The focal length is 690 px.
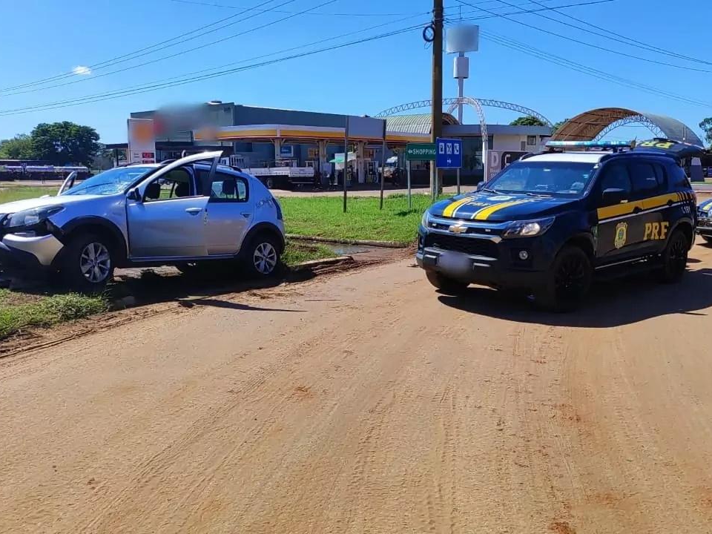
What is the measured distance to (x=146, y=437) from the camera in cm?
432

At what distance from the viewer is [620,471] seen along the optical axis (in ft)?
12.8

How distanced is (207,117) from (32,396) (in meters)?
13.6

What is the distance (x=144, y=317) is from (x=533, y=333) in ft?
13.6

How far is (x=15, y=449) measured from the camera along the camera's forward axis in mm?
4137

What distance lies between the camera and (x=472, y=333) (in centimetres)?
692

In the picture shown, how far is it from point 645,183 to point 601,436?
232 inches

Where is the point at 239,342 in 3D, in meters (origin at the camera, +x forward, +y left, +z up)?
(6.53, 1.09, -0.70)

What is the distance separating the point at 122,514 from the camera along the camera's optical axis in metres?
3.42

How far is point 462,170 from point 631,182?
176ft

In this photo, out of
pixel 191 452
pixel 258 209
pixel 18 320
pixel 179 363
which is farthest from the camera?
pixel 258 209

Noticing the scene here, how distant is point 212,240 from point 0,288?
2.68 m

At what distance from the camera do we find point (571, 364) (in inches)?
234

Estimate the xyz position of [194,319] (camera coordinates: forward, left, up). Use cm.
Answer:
(751, 173, -56)

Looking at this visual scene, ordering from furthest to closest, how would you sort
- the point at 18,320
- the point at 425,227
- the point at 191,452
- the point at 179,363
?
the point at 425,227, the point at 18,320, the point at 179,363, the point at 191,452

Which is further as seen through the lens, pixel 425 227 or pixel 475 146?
pixel 475 146

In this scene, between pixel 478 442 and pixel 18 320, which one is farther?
pixel 18 320

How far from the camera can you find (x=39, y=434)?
4342 mm

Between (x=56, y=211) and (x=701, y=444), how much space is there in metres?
7.28

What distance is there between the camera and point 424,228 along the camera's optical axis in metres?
8.44

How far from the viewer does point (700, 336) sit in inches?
271

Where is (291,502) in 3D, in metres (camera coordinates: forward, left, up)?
(3.53, 0.33, -1.19)

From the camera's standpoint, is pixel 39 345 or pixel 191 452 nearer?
pixel 191 452
